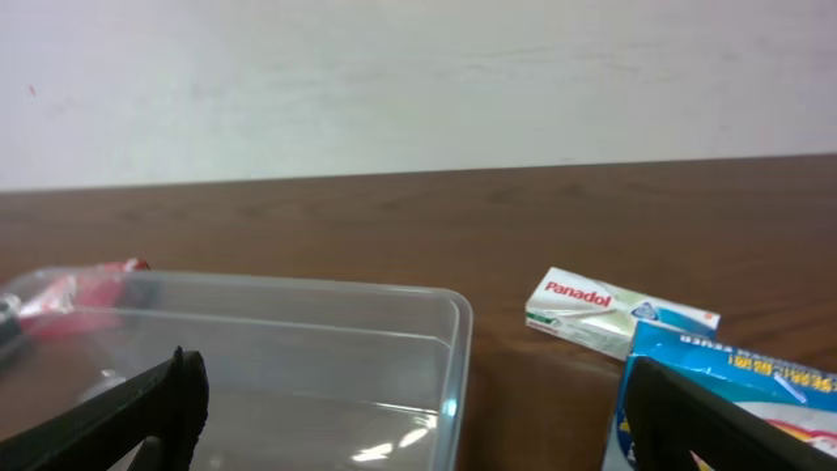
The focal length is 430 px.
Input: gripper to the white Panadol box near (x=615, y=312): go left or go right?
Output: right
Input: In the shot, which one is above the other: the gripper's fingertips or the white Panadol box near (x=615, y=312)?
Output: the white Panadol box near (x=615, y=312)
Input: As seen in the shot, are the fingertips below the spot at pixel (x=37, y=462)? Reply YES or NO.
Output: NO
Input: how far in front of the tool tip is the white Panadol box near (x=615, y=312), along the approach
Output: 18.1 centimetres
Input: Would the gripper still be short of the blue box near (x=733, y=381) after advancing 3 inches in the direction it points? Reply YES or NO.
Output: NO
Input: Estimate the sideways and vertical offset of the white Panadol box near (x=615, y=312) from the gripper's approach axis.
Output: right 14.2 centimetres, down 10.5 centimetres
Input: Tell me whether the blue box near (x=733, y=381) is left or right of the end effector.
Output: right
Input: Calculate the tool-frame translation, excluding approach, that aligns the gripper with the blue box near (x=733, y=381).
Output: right 12.2 centimetres, down 4.7 centimetres
